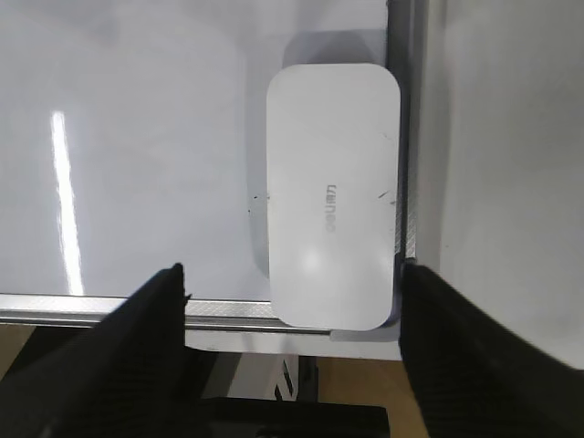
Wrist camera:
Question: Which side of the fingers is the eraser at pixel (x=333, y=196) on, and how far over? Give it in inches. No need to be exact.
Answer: right 1

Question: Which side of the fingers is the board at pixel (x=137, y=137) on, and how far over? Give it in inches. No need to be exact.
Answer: left 3

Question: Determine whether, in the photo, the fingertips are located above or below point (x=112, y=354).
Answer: above

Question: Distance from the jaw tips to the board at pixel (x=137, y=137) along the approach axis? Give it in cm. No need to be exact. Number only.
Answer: 15

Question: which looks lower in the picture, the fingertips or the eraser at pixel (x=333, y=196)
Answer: the fingertips

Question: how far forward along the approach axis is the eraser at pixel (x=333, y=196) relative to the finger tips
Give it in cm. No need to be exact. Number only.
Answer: 9

